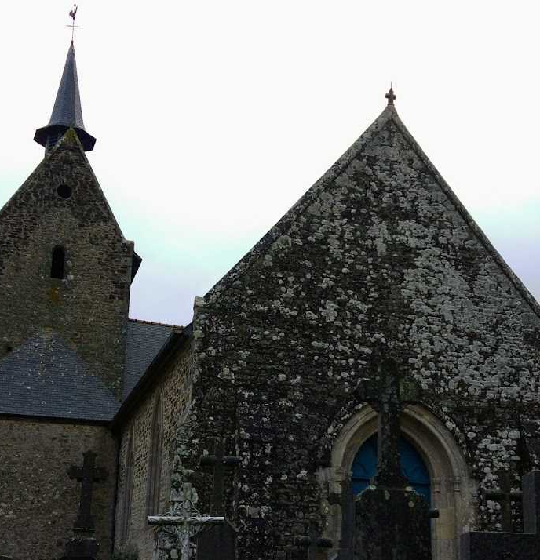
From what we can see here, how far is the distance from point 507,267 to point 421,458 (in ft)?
12.0

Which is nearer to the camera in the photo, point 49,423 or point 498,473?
point 498,473

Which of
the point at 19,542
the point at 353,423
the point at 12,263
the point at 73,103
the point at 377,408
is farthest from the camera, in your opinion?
the point at 73,103

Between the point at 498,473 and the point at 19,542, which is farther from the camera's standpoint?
the point at 19,542

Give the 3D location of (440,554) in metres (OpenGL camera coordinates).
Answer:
(2.54, -4.09, -12.99)

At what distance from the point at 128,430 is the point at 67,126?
570 inches

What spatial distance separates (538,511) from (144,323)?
22.3 m

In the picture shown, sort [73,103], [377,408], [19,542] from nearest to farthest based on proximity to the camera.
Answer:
[377,408], [19,542], [73,103]

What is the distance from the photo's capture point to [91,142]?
3088cm

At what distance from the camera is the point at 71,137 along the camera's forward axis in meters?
27.6

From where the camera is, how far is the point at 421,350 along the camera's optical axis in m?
13.8

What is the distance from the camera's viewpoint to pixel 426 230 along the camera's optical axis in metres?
14.7

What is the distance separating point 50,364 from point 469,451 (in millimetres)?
12578

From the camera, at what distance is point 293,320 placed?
1345 cm

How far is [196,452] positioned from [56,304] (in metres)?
13.9

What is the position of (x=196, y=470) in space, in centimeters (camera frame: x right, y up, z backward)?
(-102, -264, -1211)

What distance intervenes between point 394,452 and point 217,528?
4281mm

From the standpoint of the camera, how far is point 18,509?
19407 millimetres

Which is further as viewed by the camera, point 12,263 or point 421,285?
point 12,263

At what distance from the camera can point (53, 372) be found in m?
22.1

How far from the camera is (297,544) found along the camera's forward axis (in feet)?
38.9

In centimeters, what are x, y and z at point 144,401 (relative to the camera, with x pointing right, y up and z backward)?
(-253, -245, -1763)

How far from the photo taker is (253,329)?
13.2m
